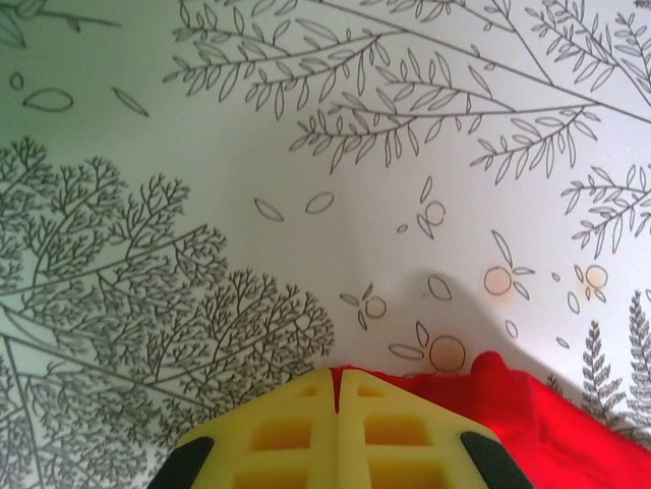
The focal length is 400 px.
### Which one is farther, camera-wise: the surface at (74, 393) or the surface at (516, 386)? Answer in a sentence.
Of the surface at (74, 393) and the surface at (516, 386), the camera is farther from the surface at (516, 386).

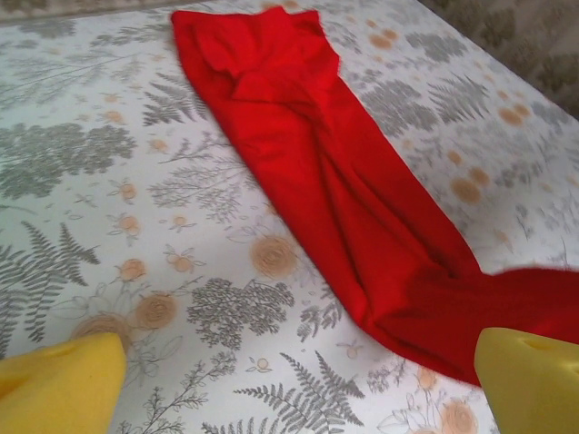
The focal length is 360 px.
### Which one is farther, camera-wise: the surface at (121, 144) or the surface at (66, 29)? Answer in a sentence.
Of the surface at (121, 144) and the surface at (66, 29), the camera is farther from the surface at (66, 29).

